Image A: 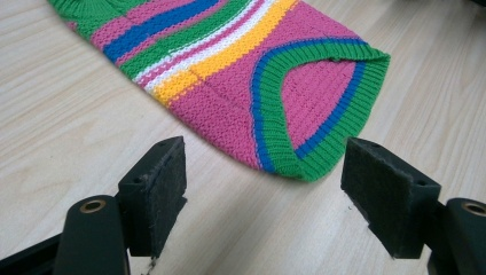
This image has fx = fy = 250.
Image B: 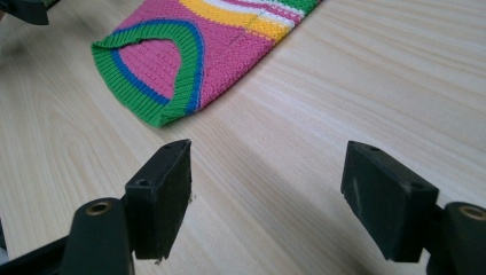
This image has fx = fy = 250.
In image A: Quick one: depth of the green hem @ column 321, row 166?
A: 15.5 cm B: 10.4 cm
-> A
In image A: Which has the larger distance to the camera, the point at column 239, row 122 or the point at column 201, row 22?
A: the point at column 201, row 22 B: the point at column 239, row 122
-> A
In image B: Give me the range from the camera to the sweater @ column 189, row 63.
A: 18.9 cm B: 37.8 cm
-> A
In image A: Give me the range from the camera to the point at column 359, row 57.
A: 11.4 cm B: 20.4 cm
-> B
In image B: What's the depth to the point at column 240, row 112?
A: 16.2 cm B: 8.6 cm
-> A
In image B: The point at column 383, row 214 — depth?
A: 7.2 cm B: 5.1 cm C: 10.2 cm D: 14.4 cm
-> A
